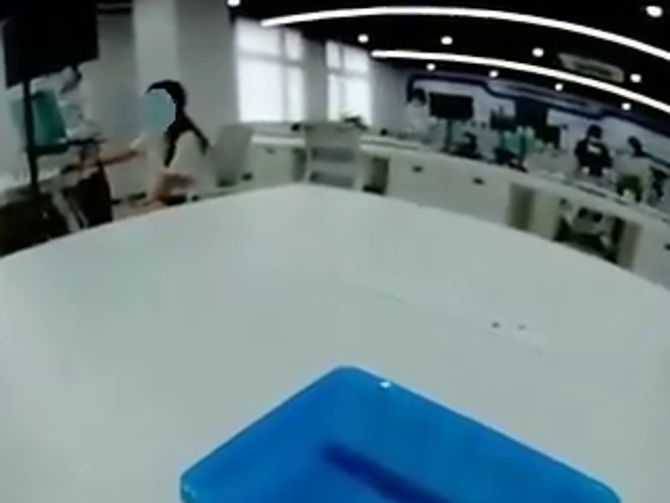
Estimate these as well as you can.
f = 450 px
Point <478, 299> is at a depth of 0.502 meters.
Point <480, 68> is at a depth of 5.387 meters.
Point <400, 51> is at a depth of 5.855 meters.
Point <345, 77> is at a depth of 5.935 meters.
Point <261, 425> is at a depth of 0.186 meters.
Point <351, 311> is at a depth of 0.429 meters.
